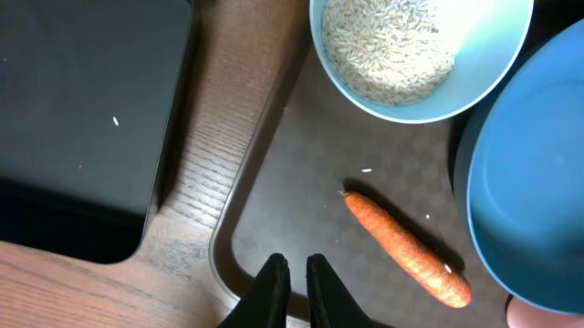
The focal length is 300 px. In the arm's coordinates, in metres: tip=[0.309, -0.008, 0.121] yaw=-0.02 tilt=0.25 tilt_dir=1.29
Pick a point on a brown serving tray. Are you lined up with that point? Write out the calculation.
Brown serving tray: at (292, 173)
Spot straight below the gripper: (282, 173)
Error right in the picture ≈ 0.007 m
Error up in the picture ≈ 0.000 m
Picture right, in the arm's axes = (cos(yaw), sin(yaw)) = (cos(-0.02), sin(-0.02)) = (1.000, -0.020)
Picture up, in the arm's axes = (-sin(yaw), cos(yaw)) = (0.020, 1.000)
Move = error right × picture right + error up × picture up = 0.007 × (1.000, -0.020) + 0.000 × (0.020, 1.000) = (0.007, 0.000) m
New position = tip + move = (0.309, -0.008) + (0.007, 0.000) = (0.316, -0.008) m
Distance to move = √(0.007² + 0.000²) = 0.007 m
Lined up (within 0.02 m)? 0.007 < 0.02, so yes
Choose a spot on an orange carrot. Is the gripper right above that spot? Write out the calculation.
Orange carrot: at (406, 248)
Spot straight below the gripper: (282, 173)
Error right in the picture ≈ 0.089 m
Error up in the picture ≈ -0.051 m
Picture right, in the arm's axes = (cos(yaw), sin(yaw)) = (cos(-0.02), sin(-0.02)) = (1.000, -0.020)
Picture up, in the arm's axes = (-sin(yaw), cos(yaw)) = (0.020, 1.000)
Move = error right × picture right + error up × picture up = 0.089 × (1.000, -0.020) + (-0.051) × (0.020, 1.000) = (0.088, -0.053) m
New position = tip + move = (0.309, -0.008) + (0.088, -0.053) = (0.397, -0.061) m
Distance to move = √(0.088² + (-0.053)²) = 0.103 m
Lined up (within 0.02 m)? 0.103 ≥ 0.02, so no
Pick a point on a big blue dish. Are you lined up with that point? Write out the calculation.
Big blue dish: at (538, 183)
Spot straight below the gripper: (282, 173)
Error right in the picture ≈ 0.200 m
Error up in the picture ≈ -0.008 m
Picture right, in the arm's axes = (cos(yaw), sin(yaw)) = (cos(-0.02), sin(-0.02)) = (1.000, -0.020)
Picture up, in the arm's axes = (-sin(yaw), cos(yaw)) = (0.020, 1.000)
Move = error right × picture right + error up × picture up = 0.200 × (1.000, -0.020) + (-0.008) × (0.020, 1.000) = (0.200, -0.012) m
New position = tip + move = (0.309, -0.008) + (0.200, -0.012) = (0.509, -0.020) m
Distance to move = √(0.200² + (-0.012)²) = 0.200 m
Lined up (within 0.02 m)? 0.200 ≥ 0.02, so no
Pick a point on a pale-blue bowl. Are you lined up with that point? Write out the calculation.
Pale-blue bowl: at (484, 55)
Spot straight below the gripper: (282, 173)
Error right in the picture ≈ 0.120 m
Error up in the picture ≈ 0.081 m
Picture right, in the arm's axes = (cos(yaw), sin(yaw)) = (cos(-0.02), sin(-0.02)) = (1.000, -0.020)
Picture up, in the arm's axes = (-sin(yaw), cos(yaw)) = (0.020, 1.000)
Move = error right × picture right + error up × picture up = 0.120 × (1.000, -0.020) + 0.081 × (0.020, 1.000) = (0.122, 0.079) m
New position = tip + move = (0.309, -0.008) + (0.122, 0.079) = (0.431, 0.071) m
Distance to move = √(0.122² + 0.079²) = 0.145 m
Lined up (within 0.02 m)? 0.145 ≥ 0.02, so no
